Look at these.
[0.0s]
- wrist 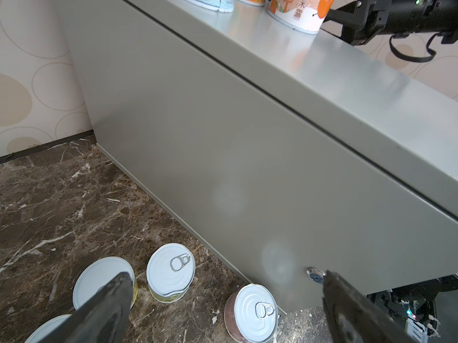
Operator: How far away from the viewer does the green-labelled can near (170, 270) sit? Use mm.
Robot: Close to 310 millimeters.
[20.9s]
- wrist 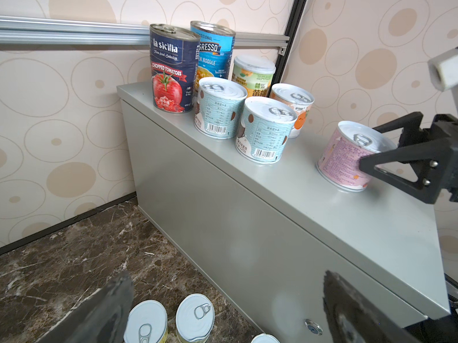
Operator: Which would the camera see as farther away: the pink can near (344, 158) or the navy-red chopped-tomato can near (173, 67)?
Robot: It's the navy-red chopped-tomato can.
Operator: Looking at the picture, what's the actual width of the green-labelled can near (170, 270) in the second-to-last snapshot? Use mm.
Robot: I'd estimate 75 millimeters.
